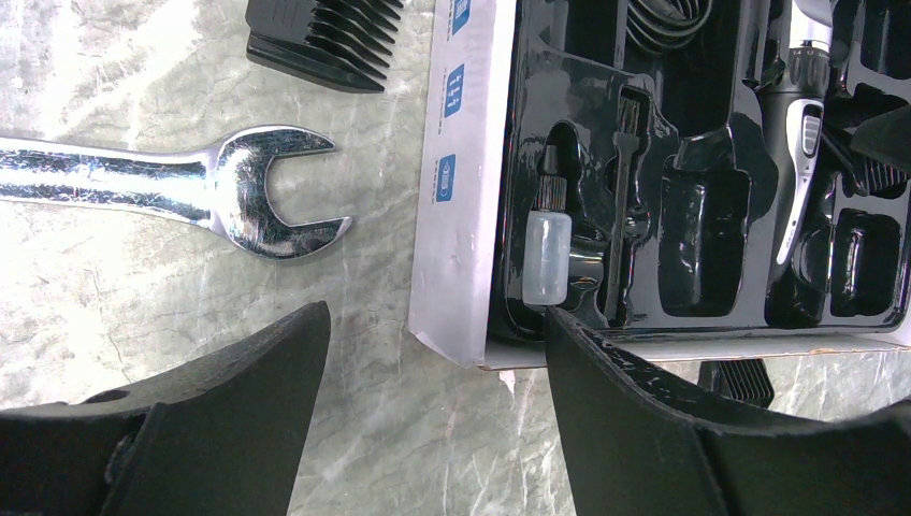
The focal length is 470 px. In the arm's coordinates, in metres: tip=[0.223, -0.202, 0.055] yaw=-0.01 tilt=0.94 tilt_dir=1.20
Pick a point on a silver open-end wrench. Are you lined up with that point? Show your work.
Silver open-end wrench: at (200, 188)
Going straight down, the gripper lands at: (435, 315)
Gap right in the picture ≈ -0.068 m
Gap up in the picture ≈ 0.040 m
Picture right, in the arm's axes = (cos(yaw), sin(yaw)) = (cos(-0.01), sin(-0.01)) = (1.000, -0.010)
Picture up, in the arm's axes = (-sin(yaw), cos(yaw)) = (0.010, 1.000)
Move = gap right × picture right + gap up × picture up = -0.068 × (1.000, -0.010) + 0.040 × (0.010, 1.000) = (-0.068, 0.041) m
New position = tip + move = (0.223, -0.202) + (-0.068, 0.041) = (0.155, -0.161) m
Distance to move = √((-0.068)² + 0.041²) = 0.079 m
Lined up (within 0.02 m)? 0.079 ≥ 0.02, so no
